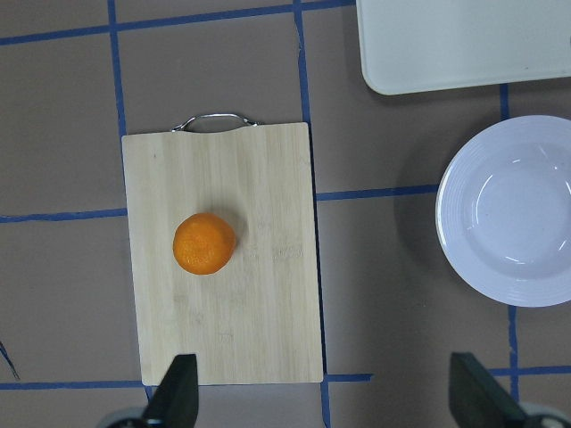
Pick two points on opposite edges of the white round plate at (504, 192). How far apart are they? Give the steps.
True size ≈ 21.1 cm
Edges: (503, 121), (503, 301)
Size in the image = 301 − 121 = 180 px
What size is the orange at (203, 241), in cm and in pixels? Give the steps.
True size ≈ 7.2 cm
Edges: (189, 271), (217, 216)
Size in the image = √((217 − 189)² + (271 − 216)²) = 62 px
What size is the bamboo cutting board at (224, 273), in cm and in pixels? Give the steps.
True size ≈ 32.8 cm
Edges: (215, 133), (232, 383)
Size in the image = √((232 − 215)² + (383 − 133)²) = 251 px
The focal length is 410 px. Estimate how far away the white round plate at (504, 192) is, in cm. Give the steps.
Distance from the camera = focal length × true size ÷ size in the image = 410 × 21.1 ÷ 180 = 48.1 cm
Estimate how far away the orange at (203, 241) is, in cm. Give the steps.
Distance from the camera = focal length × true size ÷ size in the image = 410 × 7.2 ÷ 62 = 47.6 cm
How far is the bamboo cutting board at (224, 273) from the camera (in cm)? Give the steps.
Distance from the camera = focal length × true size ÷ size in the image = 410 × 32.8 ÷ 251 = 53.6 cm
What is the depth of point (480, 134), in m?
0.476
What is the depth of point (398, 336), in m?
0.533
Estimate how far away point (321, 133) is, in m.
0.525
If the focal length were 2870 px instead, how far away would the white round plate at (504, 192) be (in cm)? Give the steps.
Distance from the camera = focal length × true size ÷ size in the image = 2870 × 21.1 ÷ 180 = 336.4 cm
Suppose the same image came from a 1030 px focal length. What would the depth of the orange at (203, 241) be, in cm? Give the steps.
Distance from the camera = focal length × true size ÷ size in the image = 1030 × 7.2 ÷ 62 = 119.6 cm
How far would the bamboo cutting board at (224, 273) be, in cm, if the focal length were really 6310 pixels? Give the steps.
Distance from the camera = focal length × true size ÷ size in the image = 6310 × 32.8 ÷ 251 = 824.6 cm
